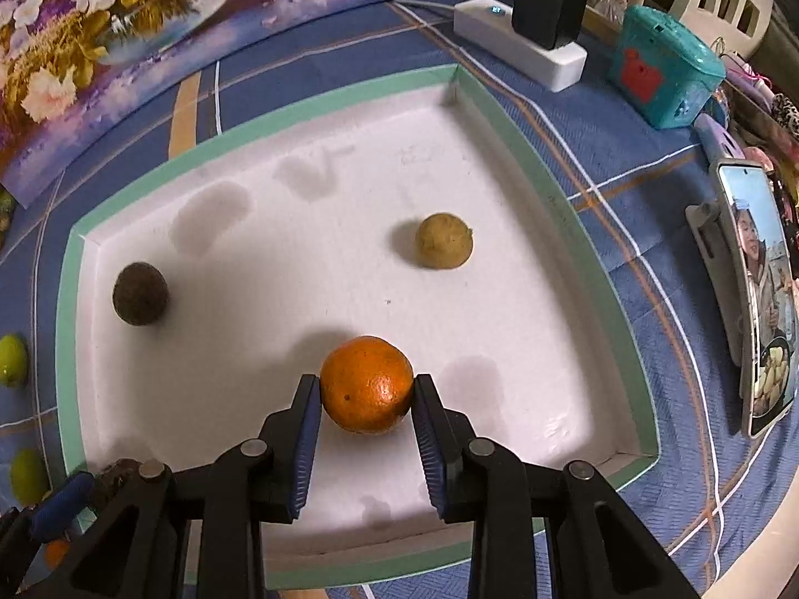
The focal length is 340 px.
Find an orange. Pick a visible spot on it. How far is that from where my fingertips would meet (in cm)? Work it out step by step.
Where the fingertips would meet: at (365, 390), depth ≈ 12.9 cm
Orange: at (365, 375), depth ≈ 11.0 cm
Forward = object depth - fingertip depth = 11.0 - 12.9 = -1.9 cm
Right of the fingertips ≈ 0.0 cm
Down from the fingertips ≈ -1.1 cm
Straight-line distance = √(forward² + right² + down²) = √((-1.9)² + 0.0² + (-1.1)²) = 2.2 cm
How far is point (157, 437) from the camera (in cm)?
15.1
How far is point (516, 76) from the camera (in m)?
0.199
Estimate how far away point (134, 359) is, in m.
0.168
